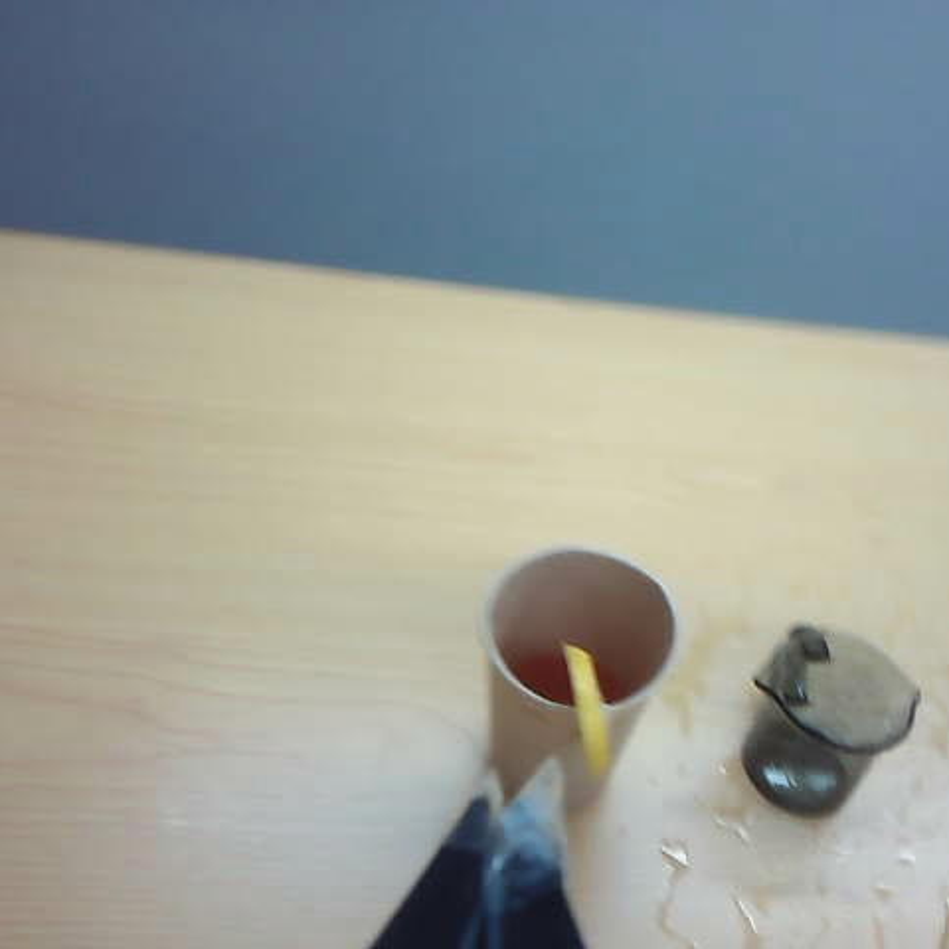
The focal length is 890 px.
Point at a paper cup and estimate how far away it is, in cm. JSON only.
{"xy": [528, 724], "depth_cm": 31.8}
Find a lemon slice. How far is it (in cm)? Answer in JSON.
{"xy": [588, 708], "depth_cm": 28.3}
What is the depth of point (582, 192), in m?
0.63
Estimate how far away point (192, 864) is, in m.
0.33
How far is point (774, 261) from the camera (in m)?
0.67
